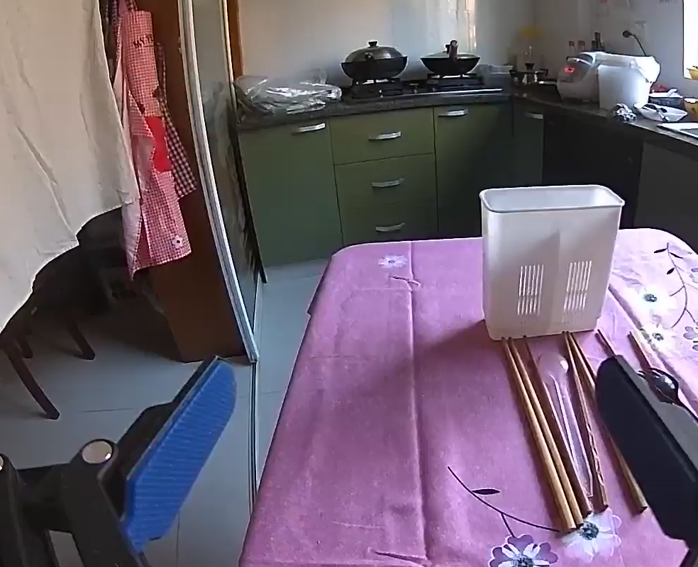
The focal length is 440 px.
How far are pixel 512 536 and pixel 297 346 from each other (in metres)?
1.465

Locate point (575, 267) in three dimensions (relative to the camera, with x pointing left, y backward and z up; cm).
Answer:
(-23.2, -40.7, 1.3)

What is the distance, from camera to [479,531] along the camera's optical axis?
27.8cm

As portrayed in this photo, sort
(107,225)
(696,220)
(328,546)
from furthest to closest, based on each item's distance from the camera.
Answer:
(107,225) > (696,220) > (328,546)

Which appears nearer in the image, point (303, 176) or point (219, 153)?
point (219, 153)

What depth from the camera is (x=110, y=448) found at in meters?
0.078

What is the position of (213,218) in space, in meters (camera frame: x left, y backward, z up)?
(0.438, -1.341, 0.198)

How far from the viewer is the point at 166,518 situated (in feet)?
0.265

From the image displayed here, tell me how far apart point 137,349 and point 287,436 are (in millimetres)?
1636

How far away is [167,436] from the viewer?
0.087 m

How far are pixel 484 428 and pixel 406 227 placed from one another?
1793mm

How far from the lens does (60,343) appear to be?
183.0 cm

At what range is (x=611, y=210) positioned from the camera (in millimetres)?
369

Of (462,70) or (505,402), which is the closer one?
(505,402)

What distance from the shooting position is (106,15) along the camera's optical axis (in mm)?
987

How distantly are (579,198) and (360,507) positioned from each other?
0.381m

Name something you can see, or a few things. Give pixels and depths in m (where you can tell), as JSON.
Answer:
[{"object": "white slotted utensil holder", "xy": [550, 261], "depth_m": 0.407}, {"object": "purple floral table", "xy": [405, 414], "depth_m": 0.398}, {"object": "white cloth", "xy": [1, 45]}]

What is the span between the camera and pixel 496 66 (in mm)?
2146
